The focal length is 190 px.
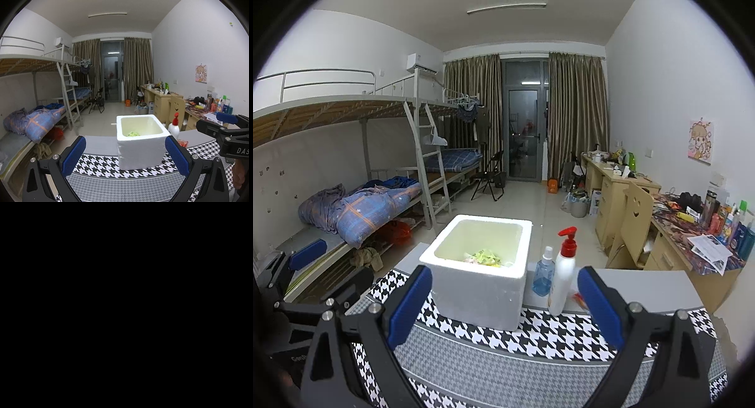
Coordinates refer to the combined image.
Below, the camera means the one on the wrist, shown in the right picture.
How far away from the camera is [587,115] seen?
3.038 meters

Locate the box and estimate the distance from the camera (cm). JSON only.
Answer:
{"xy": [477, 276], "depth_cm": 27.3}

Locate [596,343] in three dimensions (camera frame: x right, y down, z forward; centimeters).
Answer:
(18.3, 25.5, 28.4)

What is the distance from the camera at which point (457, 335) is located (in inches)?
12.55

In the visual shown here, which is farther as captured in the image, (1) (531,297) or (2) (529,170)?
(2) (529,170)

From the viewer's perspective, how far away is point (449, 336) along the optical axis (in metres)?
0.313

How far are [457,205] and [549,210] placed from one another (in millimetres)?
1361

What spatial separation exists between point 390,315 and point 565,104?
3.840 metres

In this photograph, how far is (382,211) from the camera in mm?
1206

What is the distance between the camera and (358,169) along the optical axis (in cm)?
192.5

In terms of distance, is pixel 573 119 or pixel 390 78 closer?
pixel 390 78

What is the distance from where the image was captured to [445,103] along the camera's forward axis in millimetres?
2158

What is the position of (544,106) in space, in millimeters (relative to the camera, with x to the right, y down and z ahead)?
(788, -2127, 3311)

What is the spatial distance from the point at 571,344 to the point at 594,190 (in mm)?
2417

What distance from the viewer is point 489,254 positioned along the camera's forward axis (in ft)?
1.412

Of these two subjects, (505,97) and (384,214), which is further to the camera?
(505,97)

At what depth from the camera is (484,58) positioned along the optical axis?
294.3cm

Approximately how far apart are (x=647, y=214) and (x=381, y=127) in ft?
10.307
